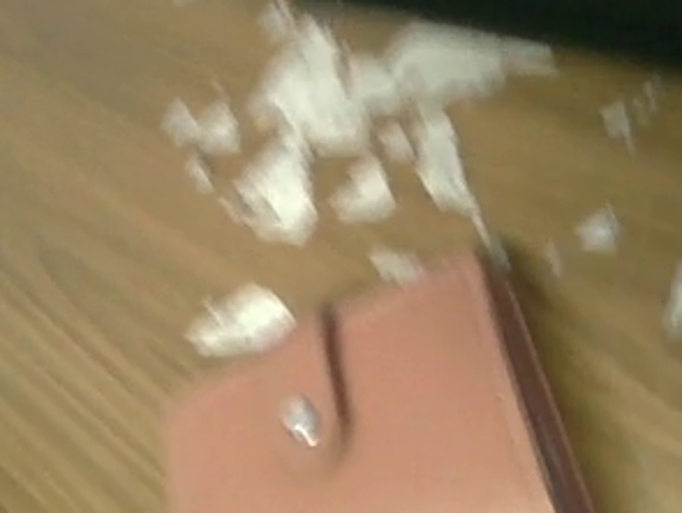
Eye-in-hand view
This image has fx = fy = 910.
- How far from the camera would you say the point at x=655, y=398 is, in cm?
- 19.7 cm
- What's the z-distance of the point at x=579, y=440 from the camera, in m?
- 0.205 m
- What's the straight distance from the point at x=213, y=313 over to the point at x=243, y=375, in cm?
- 4.0 cm
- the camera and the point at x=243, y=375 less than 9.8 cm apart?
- No
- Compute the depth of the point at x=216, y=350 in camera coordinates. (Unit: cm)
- 27.1 cm
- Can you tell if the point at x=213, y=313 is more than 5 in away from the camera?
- Yes
